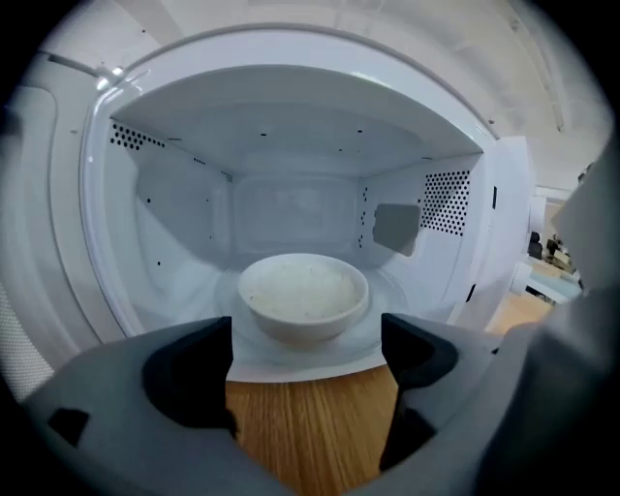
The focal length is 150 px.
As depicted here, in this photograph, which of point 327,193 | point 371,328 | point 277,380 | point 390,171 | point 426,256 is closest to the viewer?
point 277,380

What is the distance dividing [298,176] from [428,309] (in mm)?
302

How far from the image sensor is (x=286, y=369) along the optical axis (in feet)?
0.320

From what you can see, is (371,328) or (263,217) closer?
(371,328)

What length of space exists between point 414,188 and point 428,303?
5.83 inches

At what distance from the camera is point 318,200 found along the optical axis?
0.967ft

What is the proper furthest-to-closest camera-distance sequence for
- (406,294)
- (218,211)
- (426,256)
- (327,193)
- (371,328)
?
(327,193), (218,211), (406,294), (426,256), (371,328)

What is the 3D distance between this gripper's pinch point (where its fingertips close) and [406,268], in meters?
0.150

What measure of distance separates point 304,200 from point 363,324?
0.243m

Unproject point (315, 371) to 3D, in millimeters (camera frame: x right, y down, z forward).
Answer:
(4, 102, 100)

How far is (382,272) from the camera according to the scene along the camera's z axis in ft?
0.773

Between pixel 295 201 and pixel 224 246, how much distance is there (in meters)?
0.169

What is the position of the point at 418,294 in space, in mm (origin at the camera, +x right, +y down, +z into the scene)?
(139, 60, 158)

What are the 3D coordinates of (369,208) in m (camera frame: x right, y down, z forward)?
(0.117, -0.079, 0.274)

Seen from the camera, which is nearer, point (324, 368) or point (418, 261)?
point (324, 368)

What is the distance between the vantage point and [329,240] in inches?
12.89

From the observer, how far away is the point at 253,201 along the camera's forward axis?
0.270 meters

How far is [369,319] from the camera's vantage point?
5.61 inches

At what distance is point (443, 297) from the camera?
0.124 meters

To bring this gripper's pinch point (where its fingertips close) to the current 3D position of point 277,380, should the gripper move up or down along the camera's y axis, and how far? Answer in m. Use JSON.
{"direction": "down", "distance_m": 0.056}

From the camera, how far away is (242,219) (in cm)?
27.7

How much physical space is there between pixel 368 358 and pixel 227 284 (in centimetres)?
19.5

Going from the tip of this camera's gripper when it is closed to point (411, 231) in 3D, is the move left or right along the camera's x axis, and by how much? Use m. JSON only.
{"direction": "right", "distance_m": 0.129}

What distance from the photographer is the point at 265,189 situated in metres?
0.269

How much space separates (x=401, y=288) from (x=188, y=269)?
0.298 m

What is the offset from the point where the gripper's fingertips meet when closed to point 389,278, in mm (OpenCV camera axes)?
(119, -5, 105)

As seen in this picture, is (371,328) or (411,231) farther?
(411,231)
